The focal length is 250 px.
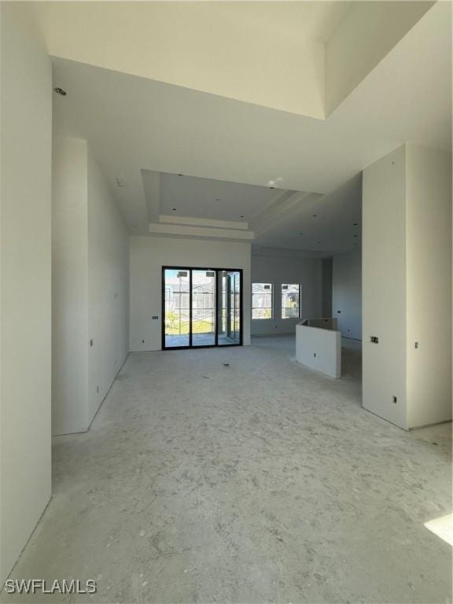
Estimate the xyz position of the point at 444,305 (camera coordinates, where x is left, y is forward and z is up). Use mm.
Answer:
(-2607, 3031, -42)

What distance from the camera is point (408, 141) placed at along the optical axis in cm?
282

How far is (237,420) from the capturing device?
3098mm

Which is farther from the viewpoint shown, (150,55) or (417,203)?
(417,203)

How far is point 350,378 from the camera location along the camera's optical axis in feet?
15.6

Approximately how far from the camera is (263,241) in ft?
25.3

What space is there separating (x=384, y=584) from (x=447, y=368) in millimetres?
2661

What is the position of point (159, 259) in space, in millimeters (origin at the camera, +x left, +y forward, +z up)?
(1901, 7172, 1211)

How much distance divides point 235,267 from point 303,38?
5723 mm

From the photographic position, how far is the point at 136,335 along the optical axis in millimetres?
7059

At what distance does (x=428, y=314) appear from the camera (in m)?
2.95

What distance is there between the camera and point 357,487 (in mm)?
1973

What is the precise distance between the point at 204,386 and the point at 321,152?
12.4 ft

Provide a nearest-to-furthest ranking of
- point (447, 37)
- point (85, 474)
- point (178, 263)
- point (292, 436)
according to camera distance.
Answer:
1. point (447, 37)
2. point (85, 474)
3. point (292, 436)
4. point (178, 263)

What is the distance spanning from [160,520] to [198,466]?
0.57 metres

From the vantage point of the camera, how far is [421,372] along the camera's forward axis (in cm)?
293

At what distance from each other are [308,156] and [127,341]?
5.77m

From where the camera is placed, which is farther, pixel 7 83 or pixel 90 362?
pixel 90 362

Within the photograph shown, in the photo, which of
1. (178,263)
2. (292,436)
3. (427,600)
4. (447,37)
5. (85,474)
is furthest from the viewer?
(178,263)

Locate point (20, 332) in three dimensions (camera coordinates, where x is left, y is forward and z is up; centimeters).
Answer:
(117, 143, -17)

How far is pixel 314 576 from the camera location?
133 cm

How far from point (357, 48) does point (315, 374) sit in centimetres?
462

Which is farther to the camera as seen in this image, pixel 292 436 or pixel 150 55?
pixel 292 436
